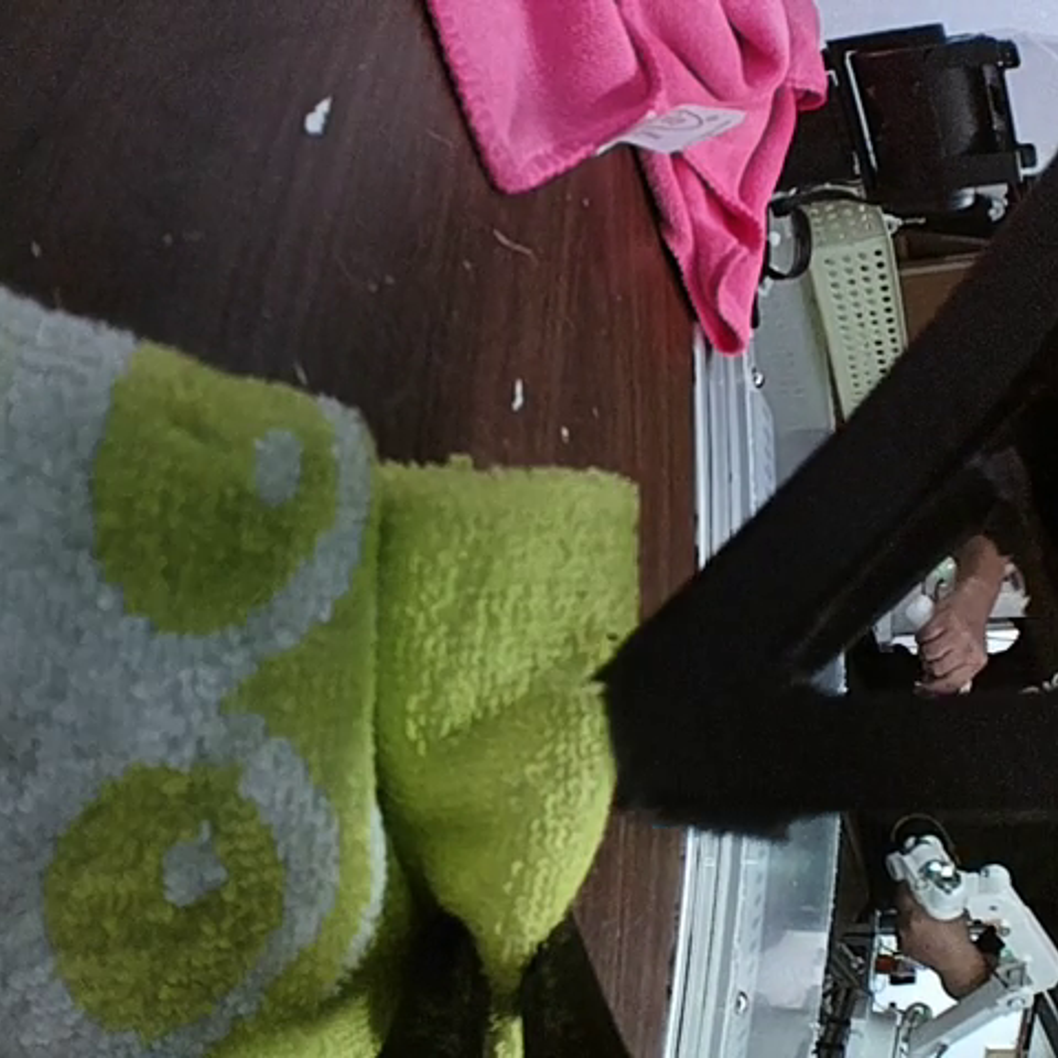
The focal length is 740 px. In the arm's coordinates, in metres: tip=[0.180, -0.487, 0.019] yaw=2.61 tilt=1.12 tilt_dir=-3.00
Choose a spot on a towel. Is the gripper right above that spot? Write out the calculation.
Towel: pixel (556, 78)
Going straight down, the gripper lands at: (418, 916)
Offset right in the picture ≈ 0.030 m
Offset up in the picture ≈ 0.171 m
Picture right, in the arm's axes = (cos(yaw), sin(yaw)) = (cos(2.61), sin(2.61)) = (-0.862, 0.507)
Picture up, in the arm's axes = (-sin(yaw), cos(yaw)) = (-0.507, -0.862)
Move = offset right × picture right + offset up × picture up = 0.030 × (-0.862, 0.507) + 0.171 × (-0.507, -0.862) = (-0.113, -0.132) m
Goal = tip + move = (0.180, -0.487) + (-0.113, -0.132) = (0.067, -0.619) m
Length of the move = √((-0.113)² + (-0.132)²) = 0.174 m
Lined up (within 0.02 m)? 0.174 ≥ 0.02, so no
